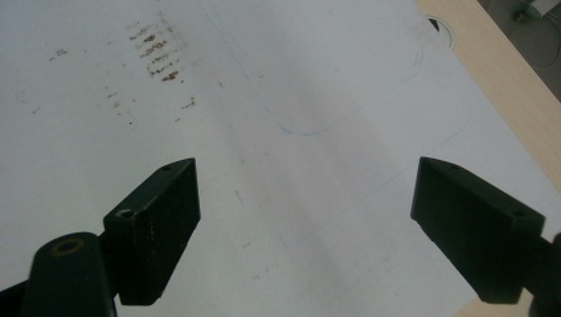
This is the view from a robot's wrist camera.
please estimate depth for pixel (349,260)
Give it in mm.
247 millimetres

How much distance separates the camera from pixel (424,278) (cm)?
24.9 centimetres

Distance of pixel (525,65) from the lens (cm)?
33.0 centimetres

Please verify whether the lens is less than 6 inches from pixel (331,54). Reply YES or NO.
NO

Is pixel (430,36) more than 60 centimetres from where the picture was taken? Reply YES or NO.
NO

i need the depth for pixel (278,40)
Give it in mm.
285 millimetres

